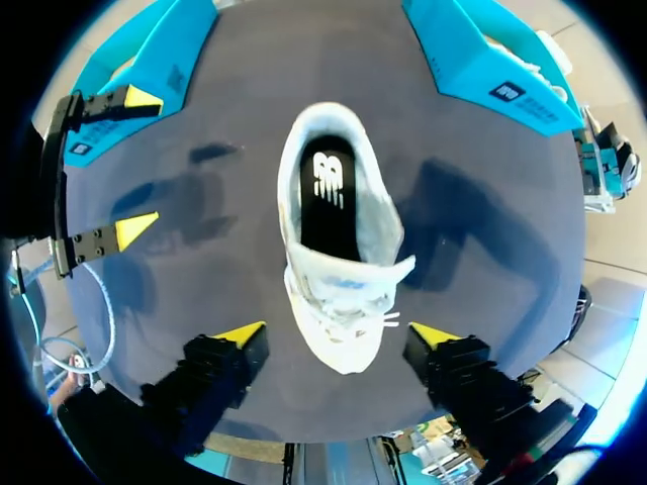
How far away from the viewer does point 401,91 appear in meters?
0.24

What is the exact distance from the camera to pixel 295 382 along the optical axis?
279mm

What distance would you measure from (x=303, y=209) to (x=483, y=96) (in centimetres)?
34.9

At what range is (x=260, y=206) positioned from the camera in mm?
246

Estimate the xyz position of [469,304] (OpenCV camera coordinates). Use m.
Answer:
(0.214, 0.092, 0.291)

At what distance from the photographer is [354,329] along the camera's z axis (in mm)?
181

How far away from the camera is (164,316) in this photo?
0.25 metres

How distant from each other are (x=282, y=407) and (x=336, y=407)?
0.09 m

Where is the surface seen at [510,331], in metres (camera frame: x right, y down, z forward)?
(0.363, 0.177, 0.315)

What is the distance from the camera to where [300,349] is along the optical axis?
272 mm

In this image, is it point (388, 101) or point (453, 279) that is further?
point (453, 279)

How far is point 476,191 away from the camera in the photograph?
270mm

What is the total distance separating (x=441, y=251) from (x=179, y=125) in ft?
1.43

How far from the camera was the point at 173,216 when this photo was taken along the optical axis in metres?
0.23

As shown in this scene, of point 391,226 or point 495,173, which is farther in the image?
point 495,173

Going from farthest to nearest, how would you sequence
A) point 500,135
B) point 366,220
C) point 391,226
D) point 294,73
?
point 500,135, point 294,73, point 366,220, point 391,226

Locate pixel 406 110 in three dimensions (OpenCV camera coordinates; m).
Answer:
(0.098, -0.196, 0.247)

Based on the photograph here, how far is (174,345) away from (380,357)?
1.129ft

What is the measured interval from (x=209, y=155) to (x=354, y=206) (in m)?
0.21

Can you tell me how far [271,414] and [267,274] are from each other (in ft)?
0.90

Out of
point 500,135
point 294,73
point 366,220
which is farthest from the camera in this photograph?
point 500,135

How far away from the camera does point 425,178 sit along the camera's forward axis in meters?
0.26

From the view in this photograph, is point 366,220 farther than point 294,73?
No
